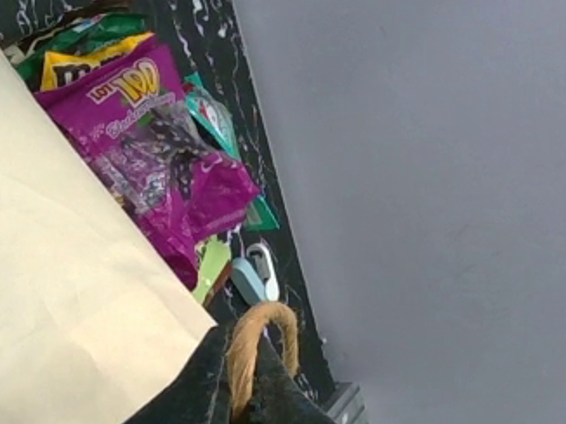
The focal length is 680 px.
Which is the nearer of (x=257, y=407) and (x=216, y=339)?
(x=257, y=407)

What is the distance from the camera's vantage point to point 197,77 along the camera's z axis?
680 millimetres

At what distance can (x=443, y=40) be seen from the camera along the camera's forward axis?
0.754m

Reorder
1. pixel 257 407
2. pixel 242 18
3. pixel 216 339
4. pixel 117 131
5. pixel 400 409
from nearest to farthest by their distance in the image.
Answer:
pixel 257 407 → pixel 216 339 → pixel 117 131 → pixel 242 18 → pixel 400 409

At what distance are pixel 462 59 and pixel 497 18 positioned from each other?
0.053 metres

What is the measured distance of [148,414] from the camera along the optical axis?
91 mm

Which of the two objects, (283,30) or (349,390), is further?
(349,390)

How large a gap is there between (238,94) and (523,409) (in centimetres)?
51.0

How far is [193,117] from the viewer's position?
550 mm

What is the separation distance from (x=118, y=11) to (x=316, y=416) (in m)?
0.543

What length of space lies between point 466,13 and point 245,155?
28.0 cm

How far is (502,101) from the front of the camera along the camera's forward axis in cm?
74.0

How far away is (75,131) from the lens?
443 mm

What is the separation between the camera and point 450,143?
0.779 metres

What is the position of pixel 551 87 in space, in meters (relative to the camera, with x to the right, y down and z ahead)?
(0.272, -0.125, 0.714)

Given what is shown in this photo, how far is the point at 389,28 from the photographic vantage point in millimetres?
778

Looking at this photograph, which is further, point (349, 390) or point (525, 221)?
point (349, 390)

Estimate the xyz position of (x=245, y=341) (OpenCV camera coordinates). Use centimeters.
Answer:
(-0.7, 2.5, 12.8)

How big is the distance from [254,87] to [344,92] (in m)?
0.107

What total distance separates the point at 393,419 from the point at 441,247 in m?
0.265

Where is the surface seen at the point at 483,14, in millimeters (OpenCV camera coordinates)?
(207, -203, 728)

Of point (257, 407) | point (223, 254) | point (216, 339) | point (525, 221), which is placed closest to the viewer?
point (257, 407)

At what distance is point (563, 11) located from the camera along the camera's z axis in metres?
0.692
